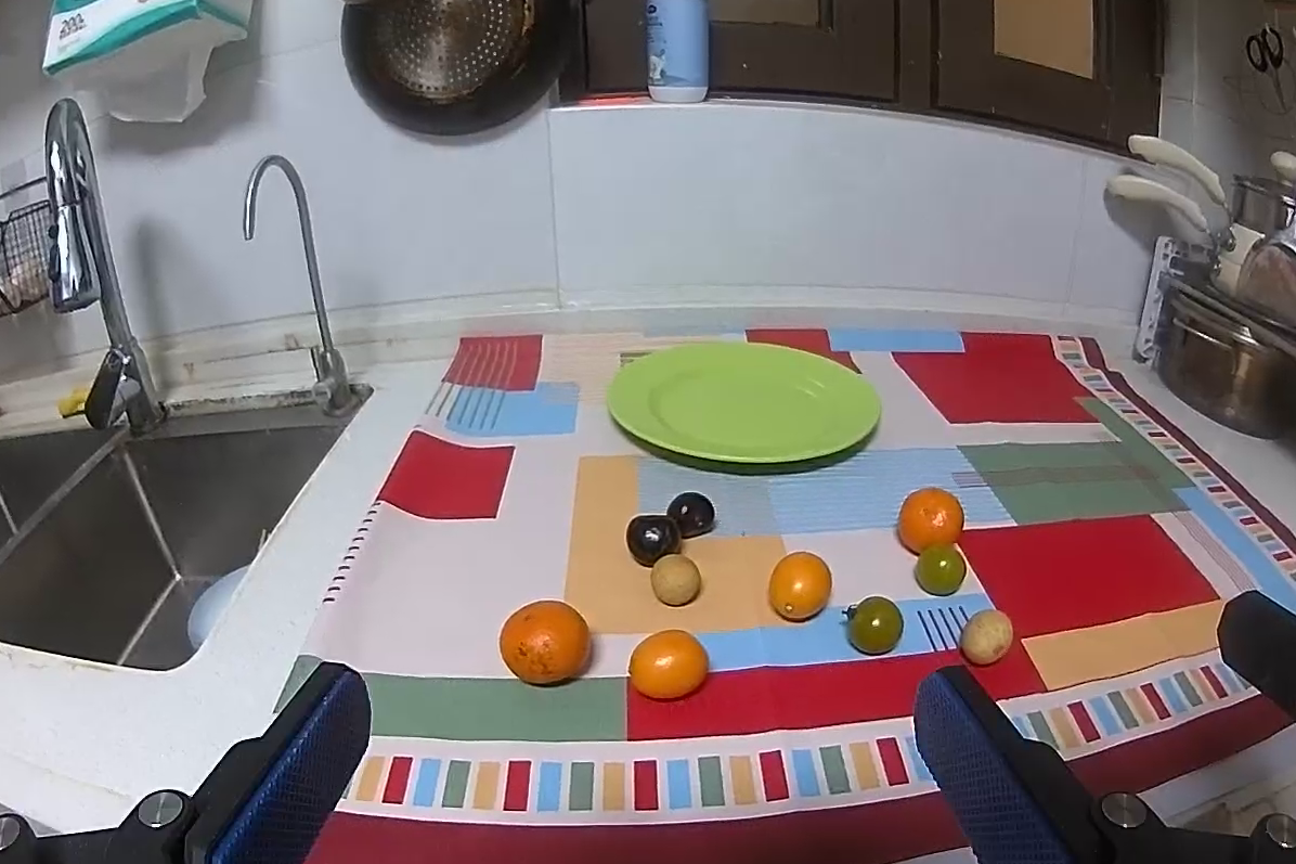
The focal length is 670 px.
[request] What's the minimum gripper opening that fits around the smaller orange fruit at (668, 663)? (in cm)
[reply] 3.6 centimetres, roughly.
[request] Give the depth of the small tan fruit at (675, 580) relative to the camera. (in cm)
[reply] I'd estimate 34.1 centimetres.
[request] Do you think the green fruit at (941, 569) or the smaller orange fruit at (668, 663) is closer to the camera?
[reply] It looks like the smaller orange fruit is nearer.
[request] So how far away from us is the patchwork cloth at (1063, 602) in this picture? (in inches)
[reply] Roughly 13.0 inches from the viewpoint.
